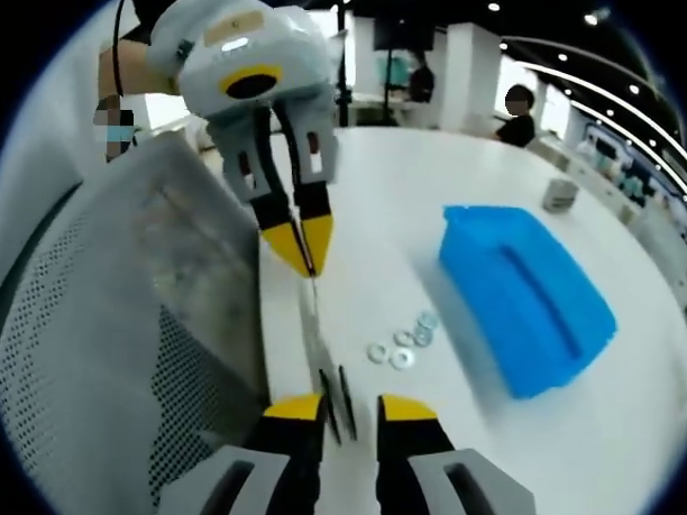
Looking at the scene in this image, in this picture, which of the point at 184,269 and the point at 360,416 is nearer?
the point at 360,416

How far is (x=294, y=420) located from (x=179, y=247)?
0.160 meters

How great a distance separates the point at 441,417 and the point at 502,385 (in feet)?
0.180

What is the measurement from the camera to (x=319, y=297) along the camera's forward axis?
0.617 feet

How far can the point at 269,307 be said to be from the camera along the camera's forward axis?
0.592 feet

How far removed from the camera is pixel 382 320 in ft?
0.564

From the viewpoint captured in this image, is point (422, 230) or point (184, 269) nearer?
point (184, 269)

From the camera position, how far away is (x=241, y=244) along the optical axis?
0.233 metres

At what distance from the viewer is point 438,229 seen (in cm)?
26.0

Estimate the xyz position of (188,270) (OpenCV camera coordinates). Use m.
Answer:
(-0.125, 0.008, 0.162)

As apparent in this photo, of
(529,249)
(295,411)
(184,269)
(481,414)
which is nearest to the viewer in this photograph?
(295,411)

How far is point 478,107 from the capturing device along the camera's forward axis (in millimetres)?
2692

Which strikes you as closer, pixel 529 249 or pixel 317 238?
pixel 317 238

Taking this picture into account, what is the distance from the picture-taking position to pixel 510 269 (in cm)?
20.8

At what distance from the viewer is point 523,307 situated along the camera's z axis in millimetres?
172

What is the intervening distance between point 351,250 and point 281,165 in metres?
0.282

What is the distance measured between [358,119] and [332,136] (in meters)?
2.560

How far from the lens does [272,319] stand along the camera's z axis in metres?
0.173

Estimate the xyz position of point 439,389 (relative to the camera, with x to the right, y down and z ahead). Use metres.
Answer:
(0.063, 0.086, 0.129)

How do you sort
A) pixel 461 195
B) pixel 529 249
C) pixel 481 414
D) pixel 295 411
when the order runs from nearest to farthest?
pixel 295 411
pixel 481 414
pixel 529 249
pixel 461 195

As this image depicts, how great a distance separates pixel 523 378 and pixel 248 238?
28.0cm

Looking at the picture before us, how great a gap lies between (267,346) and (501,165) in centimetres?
66.8

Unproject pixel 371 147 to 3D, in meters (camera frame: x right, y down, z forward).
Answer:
(0.060, -0.251, 0.498)
